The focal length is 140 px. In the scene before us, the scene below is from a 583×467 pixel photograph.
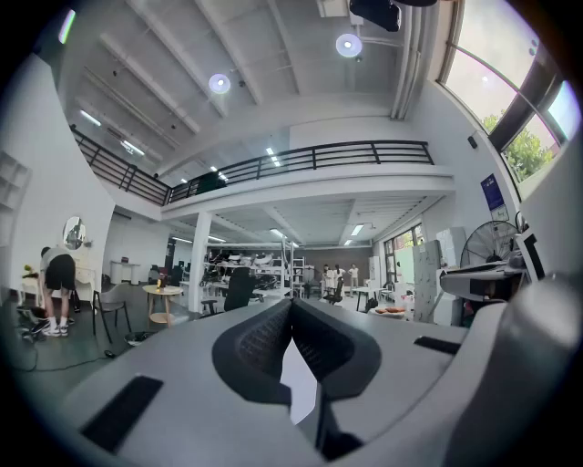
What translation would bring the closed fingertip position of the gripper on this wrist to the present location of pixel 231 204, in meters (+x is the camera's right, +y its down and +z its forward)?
(-1.387, -0.629, 2.994)

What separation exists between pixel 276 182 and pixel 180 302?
15.680ft

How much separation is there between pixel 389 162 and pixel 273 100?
482.7 cm

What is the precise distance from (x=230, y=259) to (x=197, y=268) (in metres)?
1.001

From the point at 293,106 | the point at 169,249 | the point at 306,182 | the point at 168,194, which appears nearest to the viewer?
the point at 306,182

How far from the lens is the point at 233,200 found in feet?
10.228

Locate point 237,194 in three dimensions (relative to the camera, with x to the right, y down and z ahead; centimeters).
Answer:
(-125.5, -81.7, 311.7)

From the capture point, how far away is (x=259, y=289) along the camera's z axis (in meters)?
2.577

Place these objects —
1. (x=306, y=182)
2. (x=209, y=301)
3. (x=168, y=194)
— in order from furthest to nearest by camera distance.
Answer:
(x=168, y=194) → (x=306, y=182) → (x=209, y=301)

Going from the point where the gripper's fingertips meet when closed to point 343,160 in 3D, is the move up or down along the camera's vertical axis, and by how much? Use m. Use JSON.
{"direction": "up", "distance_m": 1.633}

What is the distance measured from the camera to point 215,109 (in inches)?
175.53

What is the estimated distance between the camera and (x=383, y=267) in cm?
581.0

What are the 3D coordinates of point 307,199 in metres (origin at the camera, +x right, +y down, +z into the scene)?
(0.348, -0.594, 2.702)

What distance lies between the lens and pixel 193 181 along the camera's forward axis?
14.302ft

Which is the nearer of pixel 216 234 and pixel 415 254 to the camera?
pixel 415 254

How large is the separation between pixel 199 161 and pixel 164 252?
15.932 feet

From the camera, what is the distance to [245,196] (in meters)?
3.026

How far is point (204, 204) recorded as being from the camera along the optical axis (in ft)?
11.258

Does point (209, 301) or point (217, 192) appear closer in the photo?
point (209, 301)

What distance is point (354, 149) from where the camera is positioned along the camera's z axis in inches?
110.81

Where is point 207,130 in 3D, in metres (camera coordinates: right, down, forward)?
(-3.866, -4.592, 5.065)

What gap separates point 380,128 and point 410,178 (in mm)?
1967

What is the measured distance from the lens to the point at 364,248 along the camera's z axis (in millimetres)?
6576

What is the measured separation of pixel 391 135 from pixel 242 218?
5.262m

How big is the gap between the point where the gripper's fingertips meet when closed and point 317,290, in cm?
746.1

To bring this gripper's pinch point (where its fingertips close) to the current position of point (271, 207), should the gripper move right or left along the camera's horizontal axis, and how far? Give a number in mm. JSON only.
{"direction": "left", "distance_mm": 497}
